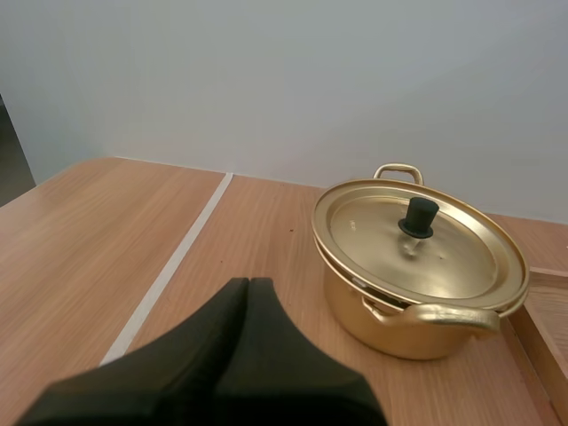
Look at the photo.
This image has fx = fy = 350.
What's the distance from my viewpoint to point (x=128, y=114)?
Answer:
18.9in
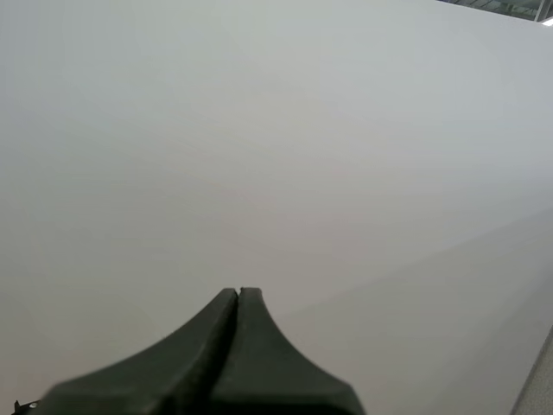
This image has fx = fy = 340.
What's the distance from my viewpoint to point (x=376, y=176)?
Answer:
16.8in
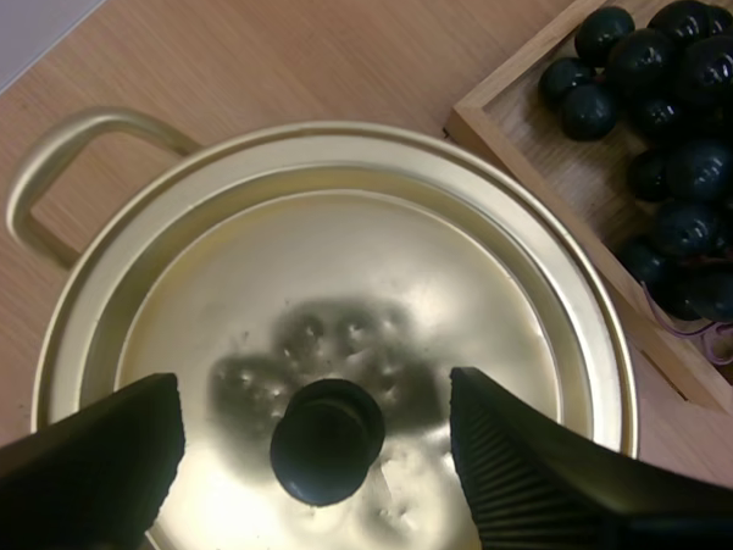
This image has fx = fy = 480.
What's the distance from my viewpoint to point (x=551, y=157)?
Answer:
7.9in
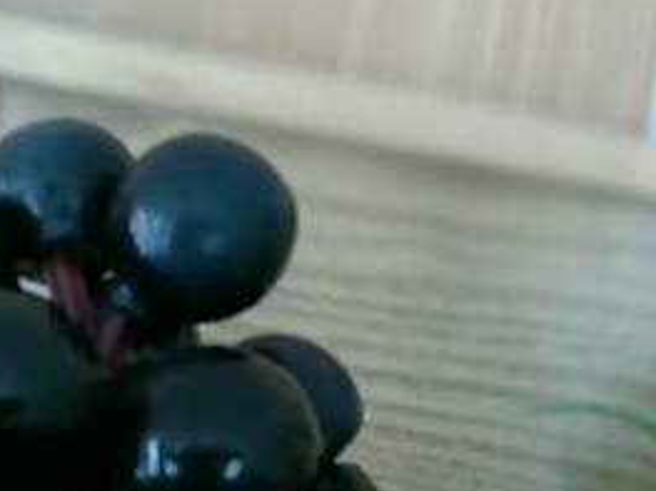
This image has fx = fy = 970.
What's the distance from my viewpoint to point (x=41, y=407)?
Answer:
3.5in
